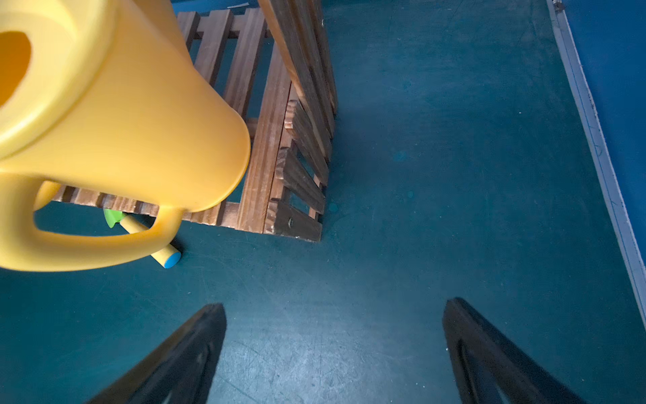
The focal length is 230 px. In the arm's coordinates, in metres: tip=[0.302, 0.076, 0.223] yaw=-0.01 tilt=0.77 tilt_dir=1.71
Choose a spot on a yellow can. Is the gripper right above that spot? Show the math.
Yellow can: at (115, 121)
Spot straight below the gripper: (351, 288)
Error right in the picture ≈ -0.090 m
Error up in the picture ≈ 0.077 m
Picture right, in the arm's axes = (cos(yaw), sin(yaw)) = (cos(-0.01), sin(-0.01)) = (1.000, -0.010)
Picture up, in the arm's axes = (-sin(yaw), cos(yaw)) = (0.010, 1.000)
Move = error right × picture right + error up × picture up = -0.090 × (1.000, -0.010) + 0.077 × (0.010, 1.000) = (-0.089, 0.078) m
Goal = tip + move = (0.302, 0.076) + (-0.089, 0.078) = (0.213, 0.154) m
Length of the move = √((-0.089)² + 0.078²) = 0.118 m
Lined up (within 0.02 m)? 0.118 ≥ 0.02, so no
